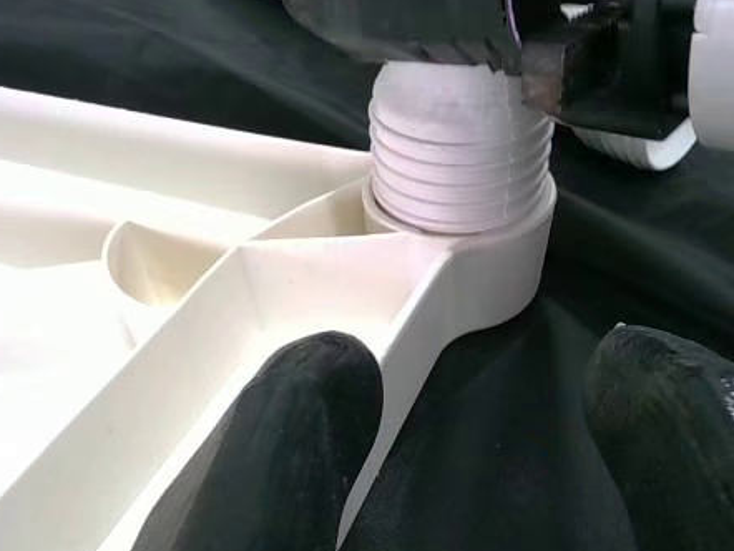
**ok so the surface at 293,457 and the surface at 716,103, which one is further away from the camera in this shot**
surface at 716,103

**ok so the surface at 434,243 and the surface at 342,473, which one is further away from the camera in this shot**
surface at 434,243

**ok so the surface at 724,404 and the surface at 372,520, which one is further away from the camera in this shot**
surface at 372,520

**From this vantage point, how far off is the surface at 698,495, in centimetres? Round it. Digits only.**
6

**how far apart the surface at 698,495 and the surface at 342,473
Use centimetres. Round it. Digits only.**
4

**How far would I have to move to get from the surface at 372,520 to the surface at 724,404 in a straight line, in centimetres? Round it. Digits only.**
12

